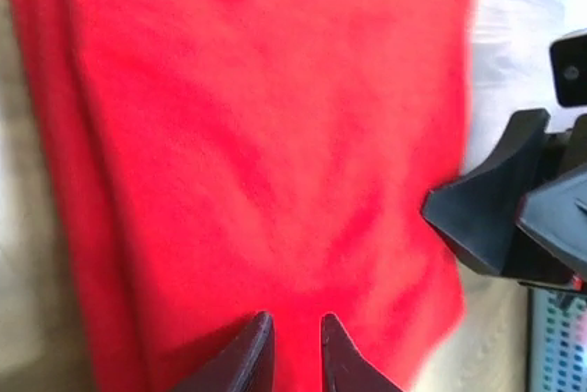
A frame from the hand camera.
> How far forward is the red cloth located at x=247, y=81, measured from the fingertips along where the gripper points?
49 millimeters
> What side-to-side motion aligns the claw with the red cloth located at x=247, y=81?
left 12 millimeters
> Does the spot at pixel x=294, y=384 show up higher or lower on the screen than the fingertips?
lower
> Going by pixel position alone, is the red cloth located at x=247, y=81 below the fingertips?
no
